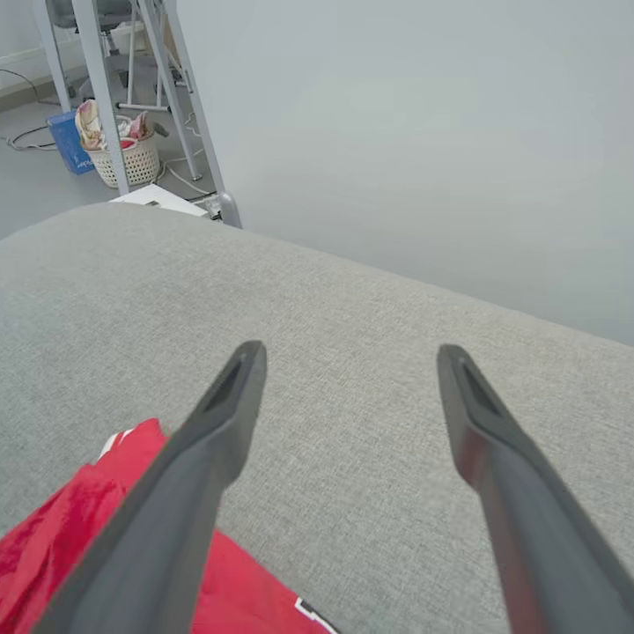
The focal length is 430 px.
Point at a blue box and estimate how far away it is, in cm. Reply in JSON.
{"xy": [61, 124], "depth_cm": 158.6}
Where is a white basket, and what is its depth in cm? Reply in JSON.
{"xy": [139, 155], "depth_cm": 143.3}
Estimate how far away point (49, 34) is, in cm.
155.7
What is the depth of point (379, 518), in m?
0.230
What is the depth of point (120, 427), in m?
0.289
